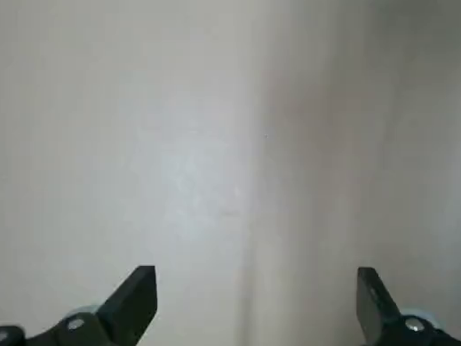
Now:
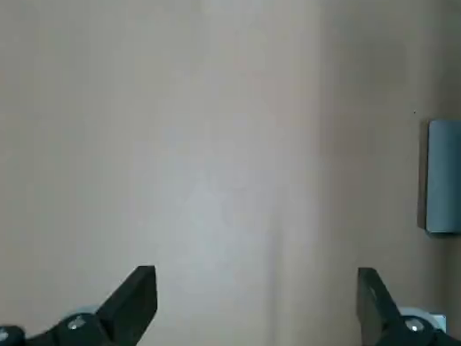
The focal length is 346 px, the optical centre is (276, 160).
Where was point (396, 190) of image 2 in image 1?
out of view
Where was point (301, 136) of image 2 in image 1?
[334, 140]
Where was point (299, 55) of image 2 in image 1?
[343, 10]
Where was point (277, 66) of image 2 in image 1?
[305, 25]
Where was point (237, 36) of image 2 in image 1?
out of view
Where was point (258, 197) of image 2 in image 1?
[263, 226]
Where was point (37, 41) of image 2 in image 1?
out of view
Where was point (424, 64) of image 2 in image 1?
out of view
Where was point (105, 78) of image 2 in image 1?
[20, 30]
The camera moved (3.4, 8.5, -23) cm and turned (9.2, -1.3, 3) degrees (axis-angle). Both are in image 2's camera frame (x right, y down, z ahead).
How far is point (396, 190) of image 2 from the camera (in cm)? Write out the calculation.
In image 1: out of view, so can't triangulate
Estimated depth ≈ 65.6 cm
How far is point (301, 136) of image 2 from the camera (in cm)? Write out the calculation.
In image 1: (334, 140)
Lens distortion: small
Corrected for the turn = (334, 140) rotated by (-9.2, 1.3, -3) degrees = (343, 192)
Disparity in y = 192 − 136 = 56 px
Pixels from centre = 192 − 160 = 32 px
Depth = (focal length × move down − pixels from centre × move ahead) ÷ disparity = (346 × 8.5 − 32 × (-23)) ÷ 56 = (2941 − (-736)) ÷ 56 = 3677 ÷ 56 = 65.7 cm
